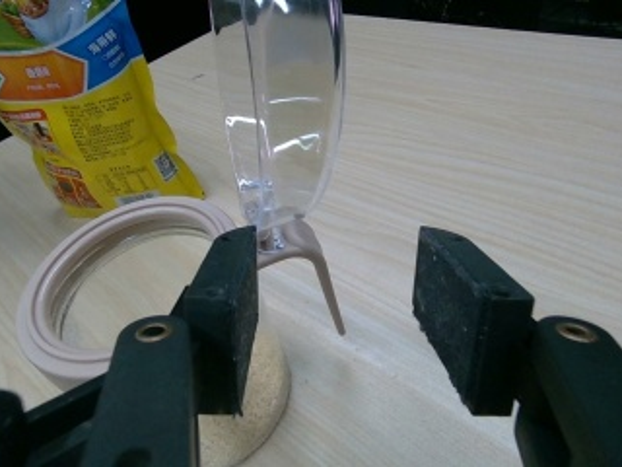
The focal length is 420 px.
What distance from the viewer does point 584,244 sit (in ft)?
0.798

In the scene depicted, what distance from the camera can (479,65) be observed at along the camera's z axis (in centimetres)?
41.3

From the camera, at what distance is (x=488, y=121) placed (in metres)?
0.343

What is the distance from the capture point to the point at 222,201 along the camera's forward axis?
318 mm

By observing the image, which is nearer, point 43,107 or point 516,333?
point 516,333

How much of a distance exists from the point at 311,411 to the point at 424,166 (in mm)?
196

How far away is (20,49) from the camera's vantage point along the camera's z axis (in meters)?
0.243

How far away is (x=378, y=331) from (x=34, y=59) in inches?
9.99

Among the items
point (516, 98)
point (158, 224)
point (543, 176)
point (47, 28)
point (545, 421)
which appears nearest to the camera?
point (545, 421)

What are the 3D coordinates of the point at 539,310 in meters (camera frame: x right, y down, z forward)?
(0.116, 0.039, 0.217)

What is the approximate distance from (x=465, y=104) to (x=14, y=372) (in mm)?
381

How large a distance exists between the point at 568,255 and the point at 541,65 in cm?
24.2

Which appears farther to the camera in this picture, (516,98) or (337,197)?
(516,98)

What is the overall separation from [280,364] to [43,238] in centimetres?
23.3

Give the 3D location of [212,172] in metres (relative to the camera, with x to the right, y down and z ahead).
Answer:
(-0.082, -0.051, 0.349)

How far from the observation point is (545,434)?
0.223 feet

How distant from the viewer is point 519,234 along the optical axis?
255 mm

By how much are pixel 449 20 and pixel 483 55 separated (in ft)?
5.479

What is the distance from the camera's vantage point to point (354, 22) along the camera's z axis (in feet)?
1.788

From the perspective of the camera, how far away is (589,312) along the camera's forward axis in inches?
8.39

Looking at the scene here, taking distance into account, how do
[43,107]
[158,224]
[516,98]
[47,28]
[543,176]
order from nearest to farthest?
[158,224], [47,28], [43,107], [543,176], [516,98]

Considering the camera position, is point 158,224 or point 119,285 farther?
point 119,285

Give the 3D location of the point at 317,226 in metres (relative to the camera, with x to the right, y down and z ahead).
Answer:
(0.004, -0.005, 0.284)
